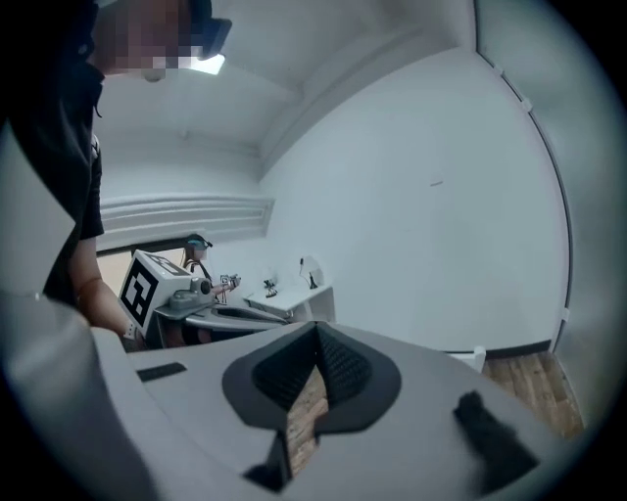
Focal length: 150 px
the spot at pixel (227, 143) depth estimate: 1.96 m
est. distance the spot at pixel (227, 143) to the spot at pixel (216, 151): 0.28 m
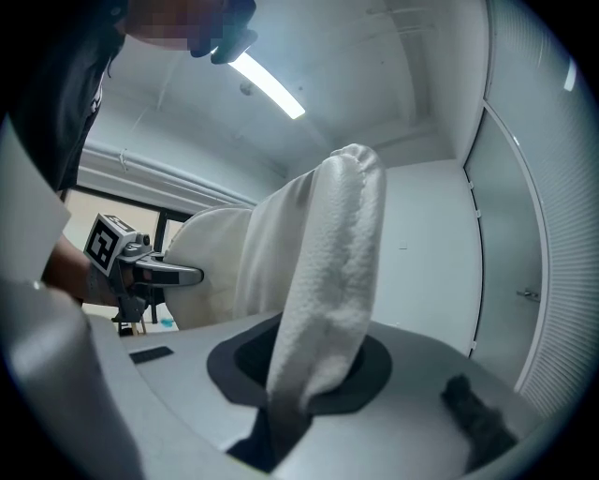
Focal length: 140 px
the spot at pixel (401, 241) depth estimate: 1.41 m
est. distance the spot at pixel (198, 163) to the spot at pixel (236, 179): 0.68 m
